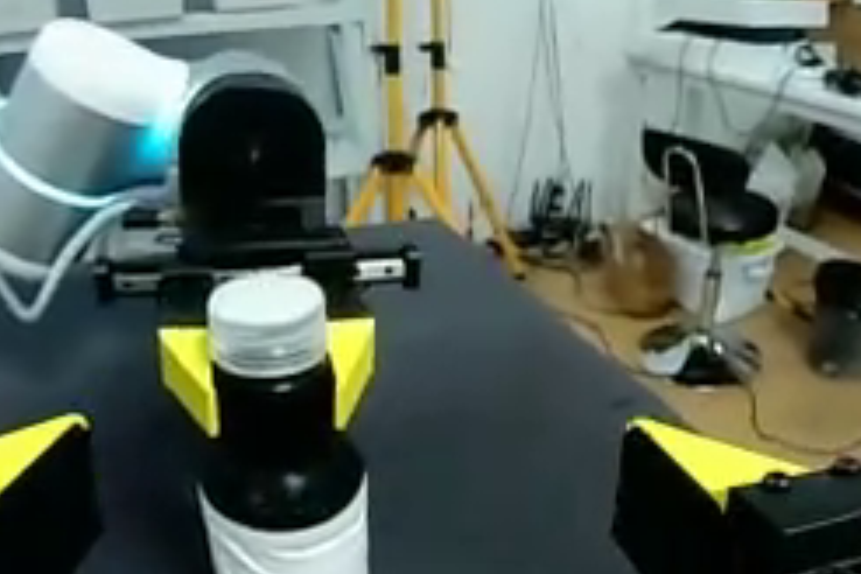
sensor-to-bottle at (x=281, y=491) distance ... 231mm
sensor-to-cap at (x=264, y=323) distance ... 227mm
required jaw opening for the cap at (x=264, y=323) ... 37mm
